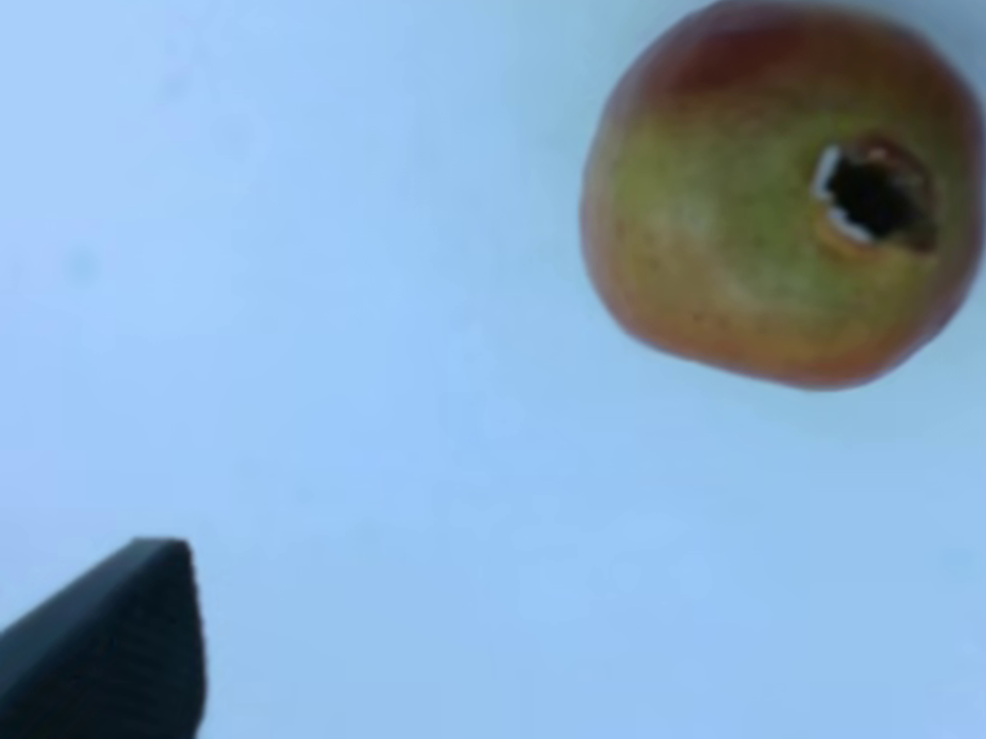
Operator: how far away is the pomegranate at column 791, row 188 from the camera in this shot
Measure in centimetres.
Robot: 17.9 cm.
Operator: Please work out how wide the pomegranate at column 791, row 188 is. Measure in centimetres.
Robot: Looks like 7.3 cm.
